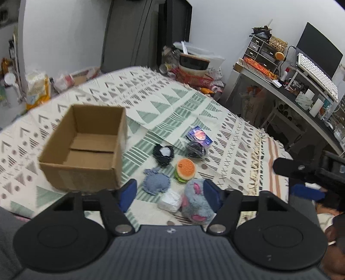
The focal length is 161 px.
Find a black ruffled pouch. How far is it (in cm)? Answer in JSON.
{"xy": [163, 153], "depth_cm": 39.5}
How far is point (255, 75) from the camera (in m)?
0.575
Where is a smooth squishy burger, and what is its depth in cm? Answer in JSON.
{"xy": [185, 170], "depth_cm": 36.4}
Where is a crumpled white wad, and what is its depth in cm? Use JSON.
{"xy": [170, 201], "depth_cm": 30.1}
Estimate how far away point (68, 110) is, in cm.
32.7
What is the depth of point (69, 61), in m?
1.121
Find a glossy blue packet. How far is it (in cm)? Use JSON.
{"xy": [199, 136], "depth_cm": 46.3}
